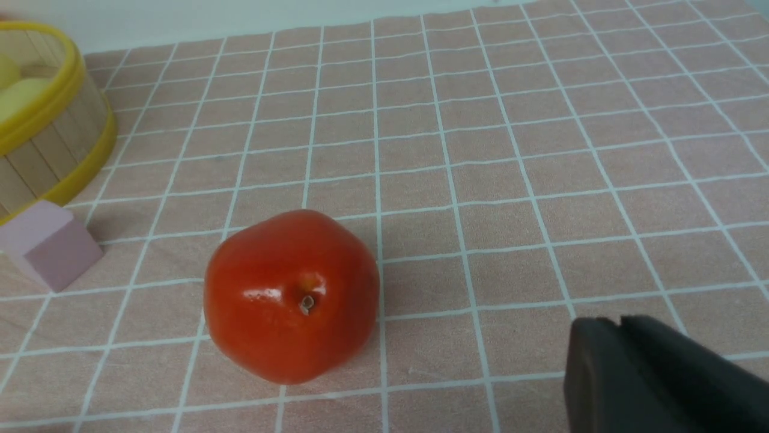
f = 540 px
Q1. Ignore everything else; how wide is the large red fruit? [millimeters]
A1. 78 mm

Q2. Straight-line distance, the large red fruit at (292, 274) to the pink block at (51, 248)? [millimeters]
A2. Roughly 175 mm.

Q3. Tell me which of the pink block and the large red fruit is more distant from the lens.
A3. It's the pink block.

